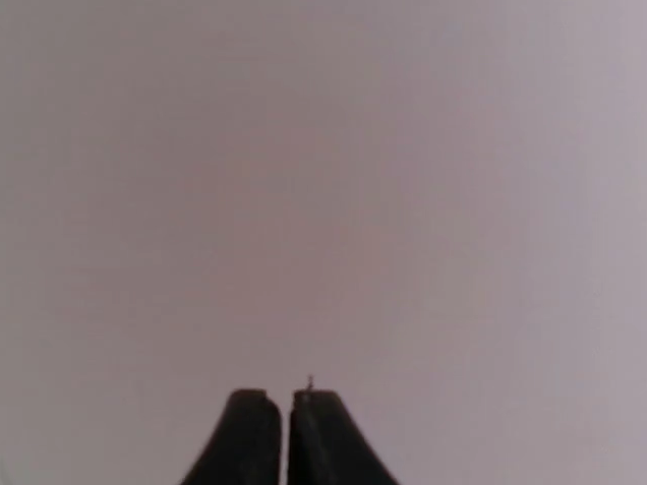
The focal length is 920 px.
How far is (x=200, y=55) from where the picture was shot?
52.7 cm

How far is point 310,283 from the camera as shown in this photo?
1.792 feet

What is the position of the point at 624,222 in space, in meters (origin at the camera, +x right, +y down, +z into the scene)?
(0.174, -0.012, 0.545)

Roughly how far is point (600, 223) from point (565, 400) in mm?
107

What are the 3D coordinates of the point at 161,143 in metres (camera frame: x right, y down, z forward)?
(-0.095, -0.058, 0.534)

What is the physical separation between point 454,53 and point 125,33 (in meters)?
0.19

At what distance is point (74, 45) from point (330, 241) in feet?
0.62

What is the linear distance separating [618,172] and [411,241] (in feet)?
0.41

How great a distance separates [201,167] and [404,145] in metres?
0.12

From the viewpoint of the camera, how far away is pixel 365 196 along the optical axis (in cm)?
54.0

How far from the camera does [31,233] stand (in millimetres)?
562

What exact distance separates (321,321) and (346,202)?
73 millimetres

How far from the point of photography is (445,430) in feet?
1.84

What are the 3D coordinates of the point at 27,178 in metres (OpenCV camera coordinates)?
(-0.183, -0.040, 0.559)

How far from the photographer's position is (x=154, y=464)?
22.78 inches

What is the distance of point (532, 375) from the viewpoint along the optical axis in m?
0.56

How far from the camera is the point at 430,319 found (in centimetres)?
54.9

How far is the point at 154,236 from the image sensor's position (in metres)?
0.55
